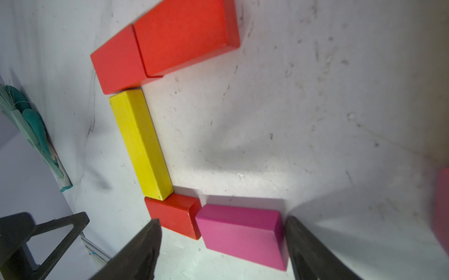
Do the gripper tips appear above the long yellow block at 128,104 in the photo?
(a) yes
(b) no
b

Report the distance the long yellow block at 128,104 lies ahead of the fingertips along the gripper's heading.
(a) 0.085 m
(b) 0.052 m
b

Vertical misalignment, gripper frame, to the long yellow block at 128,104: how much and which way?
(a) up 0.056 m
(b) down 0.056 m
a

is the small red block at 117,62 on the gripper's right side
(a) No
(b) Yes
a

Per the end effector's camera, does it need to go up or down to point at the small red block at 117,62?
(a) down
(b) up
b

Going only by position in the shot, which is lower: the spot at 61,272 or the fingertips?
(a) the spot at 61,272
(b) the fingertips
a

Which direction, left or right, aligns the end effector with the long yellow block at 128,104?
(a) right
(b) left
b

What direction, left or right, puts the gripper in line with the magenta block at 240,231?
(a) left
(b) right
b

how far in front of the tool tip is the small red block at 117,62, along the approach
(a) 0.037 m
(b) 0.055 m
b

